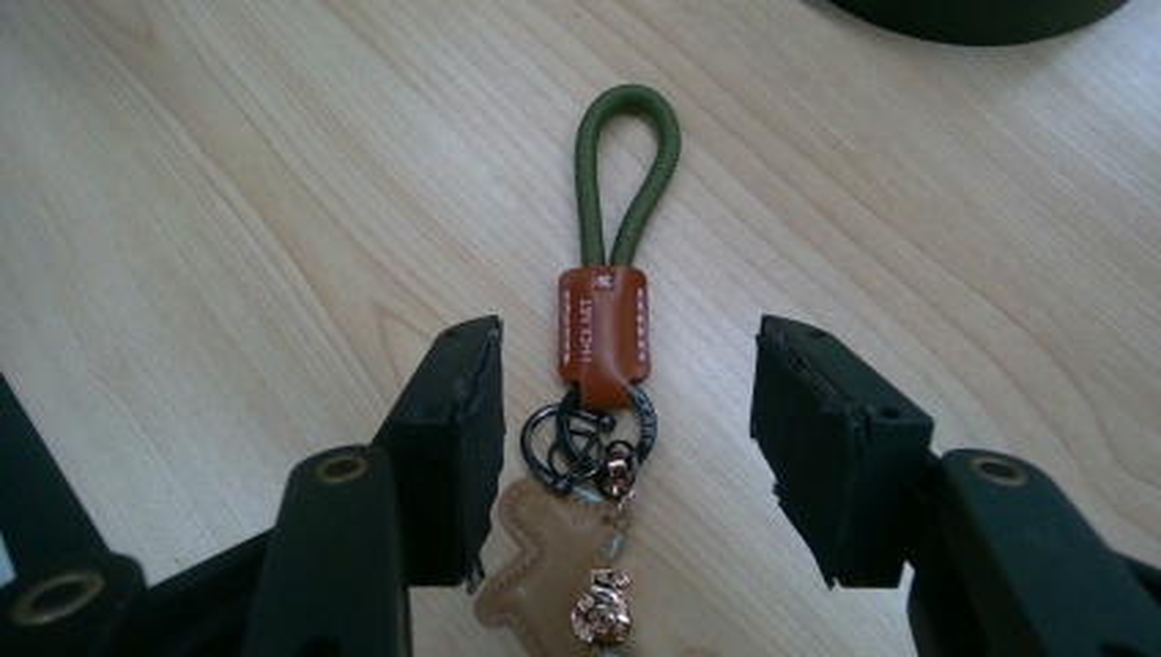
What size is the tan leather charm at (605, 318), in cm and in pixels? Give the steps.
True size ≈ 4.0 cm
Edges: (605, 266), (605, 409)
Size in pixels = 409 - 266 = 143 px
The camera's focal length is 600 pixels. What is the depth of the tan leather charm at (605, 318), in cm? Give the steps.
Distance from the camera = focal length * true size / size in pixels = 600 * 4.0 / 143 = 16.8 cm
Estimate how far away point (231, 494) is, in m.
0.169
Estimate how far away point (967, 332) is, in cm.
17.0
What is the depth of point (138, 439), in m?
0.174
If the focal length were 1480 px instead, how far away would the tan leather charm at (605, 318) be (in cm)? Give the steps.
Distance from the camera = focal length * true size / size in pixels = 1480 * 4.0 / 143 = 41.4 cm
